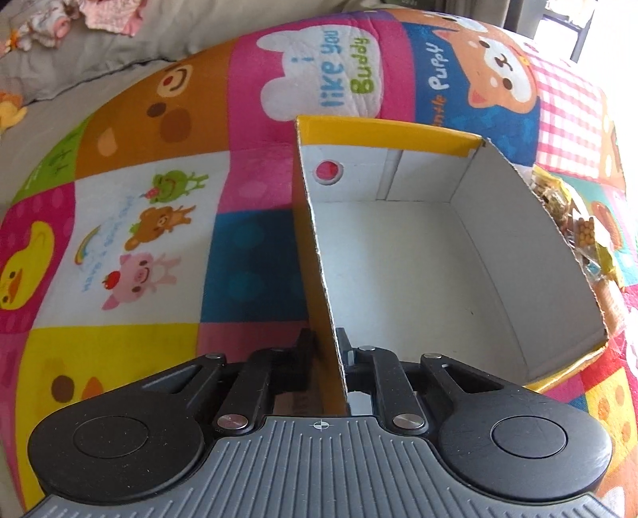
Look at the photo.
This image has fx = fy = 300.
estimated depth of the bright patchwork play mat near (160, 223): 23 centimeters.
closer: the point at (370, 130) or the point at (497, 47): The point at (370, 130).
camera distance the open yellow cardboard box near (399, 255) minus the point at (184, 398): 15 centimeters.
camera-to-point at (553, 109) distance: 29 centimeters.
